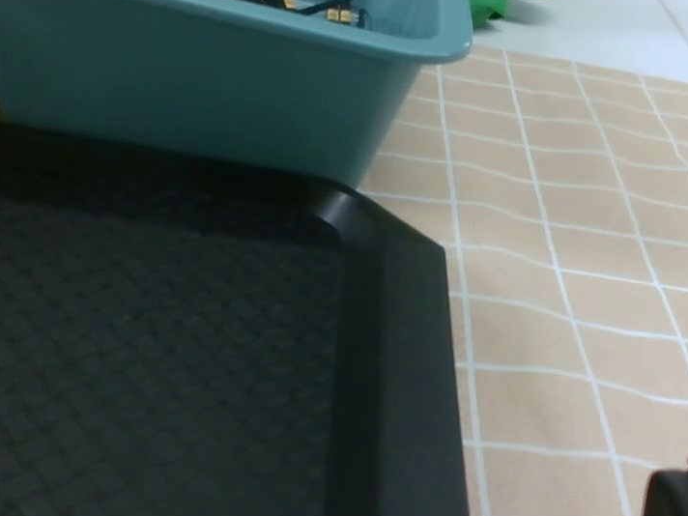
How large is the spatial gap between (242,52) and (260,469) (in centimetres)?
18.1

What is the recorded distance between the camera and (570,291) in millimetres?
413

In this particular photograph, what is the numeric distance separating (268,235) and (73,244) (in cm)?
8.4

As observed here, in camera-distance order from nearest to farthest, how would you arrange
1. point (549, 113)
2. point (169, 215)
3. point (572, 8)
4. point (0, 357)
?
1. point (0, 357)
2. point (169, 215)
3. point (549, 113)
4. point (572, 8)

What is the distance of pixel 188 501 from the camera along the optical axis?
0.28 m

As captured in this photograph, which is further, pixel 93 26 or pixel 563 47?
pixel 563 47

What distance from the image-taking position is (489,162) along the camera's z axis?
504 millimetres

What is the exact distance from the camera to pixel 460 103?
0.56 metres

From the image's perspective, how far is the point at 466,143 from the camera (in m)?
0.52

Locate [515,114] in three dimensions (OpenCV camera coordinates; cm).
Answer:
(10.9, -9.1, 56.0)

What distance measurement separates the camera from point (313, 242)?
40.7 centimetres

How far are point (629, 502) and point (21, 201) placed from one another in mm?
283

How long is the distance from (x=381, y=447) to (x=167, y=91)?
203 millimetres

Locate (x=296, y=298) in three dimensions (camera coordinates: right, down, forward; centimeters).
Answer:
(-2.0, 1.7, 37.2)

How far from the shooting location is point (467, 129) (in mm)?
534

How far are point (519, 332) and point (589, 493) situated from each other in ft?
0.29

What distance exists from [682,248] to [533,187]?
0.09 meters

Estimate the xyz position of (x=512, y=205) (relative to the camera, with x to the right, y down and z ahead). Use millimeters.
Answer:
(91, -28, 469)

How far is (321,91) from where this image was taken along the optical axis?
39.3 cm

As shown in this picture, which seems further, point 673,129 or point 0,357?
point 673,129

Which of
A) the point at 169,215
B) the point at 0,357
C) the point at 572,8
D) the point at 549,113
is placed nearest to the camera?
the point at 0,357

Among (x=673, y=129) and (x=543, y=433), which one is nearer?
(x=543, y=433)

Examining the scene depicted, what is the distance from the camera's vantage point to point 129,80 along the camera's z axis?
39.9cm
